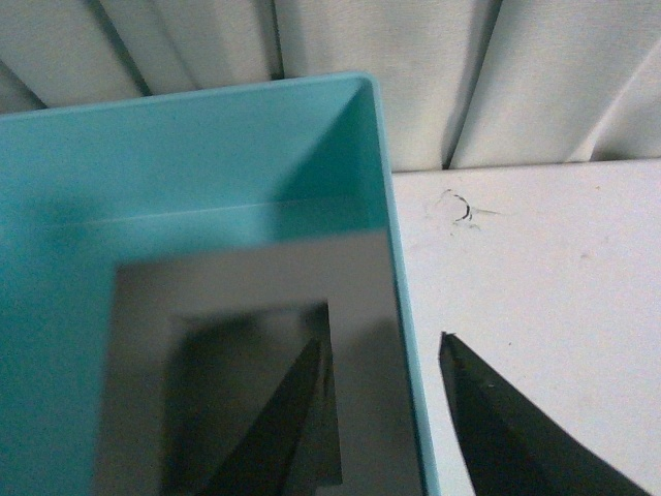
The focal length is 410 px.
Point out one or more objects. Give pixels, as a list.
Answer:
- box wall [401, 299]
- cube [249, 299]

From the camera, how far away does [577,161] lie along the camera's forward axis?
31.2 centimetres

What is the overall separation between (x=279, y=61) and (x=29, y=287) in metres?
0.25

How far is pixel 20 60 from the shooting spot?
21.5 centimetres

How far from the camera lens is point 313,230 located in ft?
0.98

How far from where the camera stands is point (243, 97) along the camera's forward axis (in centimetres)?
22.6

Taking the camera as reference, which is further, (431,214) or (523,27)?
(431,214)

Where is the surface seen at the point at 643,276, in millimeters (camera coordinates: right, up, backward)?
(203, -15, -264)

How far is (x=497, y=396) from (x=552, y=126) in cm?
25.0

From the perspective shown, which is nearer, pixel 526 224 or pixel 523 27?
pixel 523 27

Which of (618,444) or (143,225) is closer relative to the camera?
(618,444)

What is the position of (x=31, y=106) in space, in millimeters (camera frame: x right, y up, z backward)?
(-196, 95, -266)

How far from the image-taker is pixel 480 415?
7.7 centimetres

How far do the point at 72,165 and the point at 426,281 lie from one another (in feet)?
0.81

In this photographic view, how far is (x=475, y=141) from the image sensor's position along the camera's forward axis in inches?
11.31

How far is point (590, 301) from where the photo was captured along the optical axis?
25.9 centimetres

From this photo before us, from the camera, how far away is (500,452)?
0.07m

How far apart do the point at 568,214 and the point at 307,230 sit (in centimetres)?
18.7
